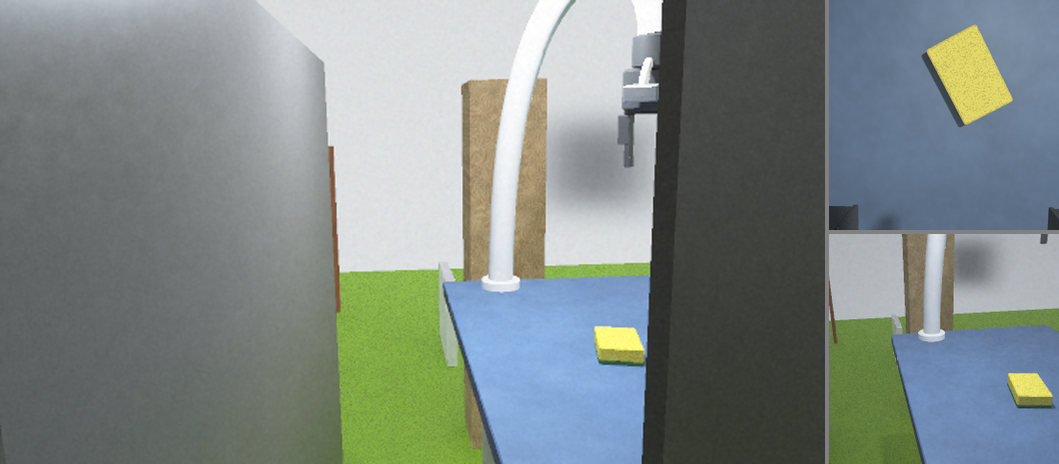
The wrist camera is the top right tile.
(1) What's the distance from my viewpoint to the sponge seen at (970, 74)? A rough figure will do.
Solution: 37 centimetres
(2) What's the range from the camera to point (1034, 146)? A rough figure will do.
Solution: 41 centimetres
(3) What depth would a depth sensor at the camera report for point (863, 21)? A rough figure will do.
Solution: 39 centimetres
